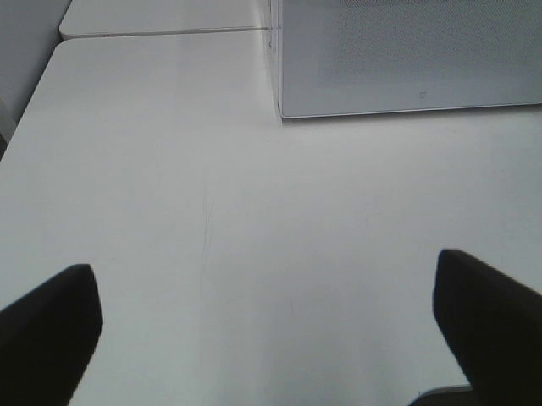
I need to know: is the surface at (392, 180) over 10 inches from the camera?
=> Yes.
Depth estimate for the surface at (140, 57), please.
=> 25.9 inches.
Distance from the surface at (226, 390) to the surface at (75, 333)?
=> 10.6 inches.
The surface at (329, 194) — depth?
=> 18.5 inches.
